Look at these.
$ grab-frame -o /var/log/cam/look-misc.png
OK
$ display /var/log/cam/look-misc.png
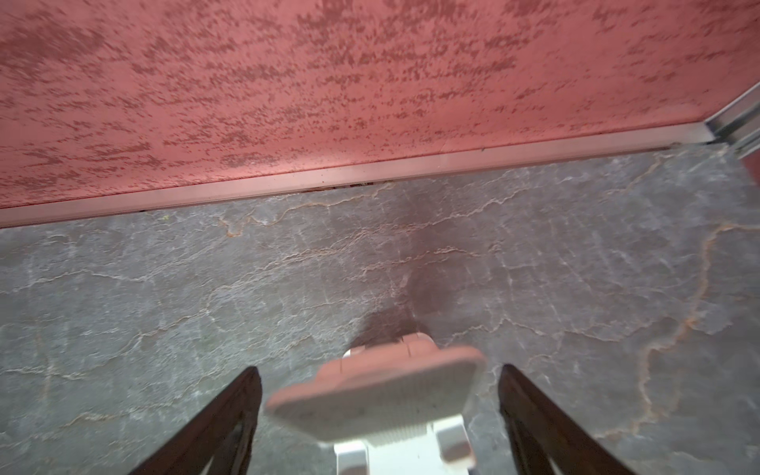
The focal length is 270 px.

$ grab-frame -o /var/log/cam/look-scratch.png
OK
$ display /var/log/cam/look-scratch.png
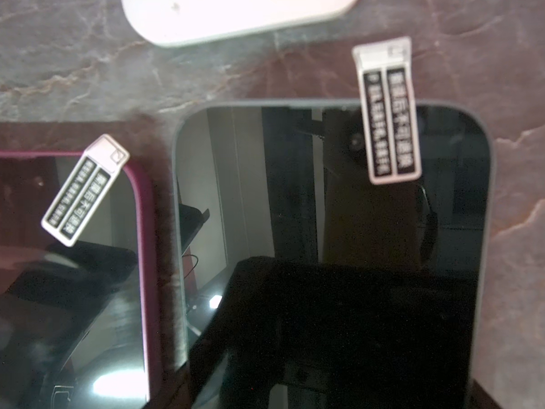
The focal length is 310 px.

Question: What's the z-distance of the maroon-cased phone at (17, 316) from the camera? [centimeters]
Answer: It's 8.8 cm away.

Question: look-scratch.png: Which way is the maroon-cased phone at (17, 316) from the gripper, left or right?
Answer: I'm going with left.

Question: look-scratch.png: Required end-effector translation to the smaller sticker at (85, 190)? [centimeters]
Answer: 6.4 cm left, 5.4 cm up and 1.3 cm forward from the fingertips.

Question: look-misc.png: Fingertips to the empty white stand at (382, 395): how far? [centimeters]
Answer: 1.7 cm.

